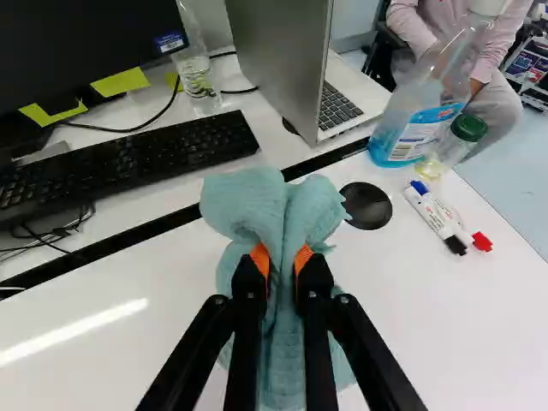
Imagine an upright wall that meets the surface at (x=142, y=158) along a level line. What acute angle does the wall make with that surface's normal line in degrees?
3

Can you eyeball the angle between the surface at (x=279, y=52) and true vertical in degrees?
0

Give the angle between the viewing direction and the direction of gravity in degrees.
29

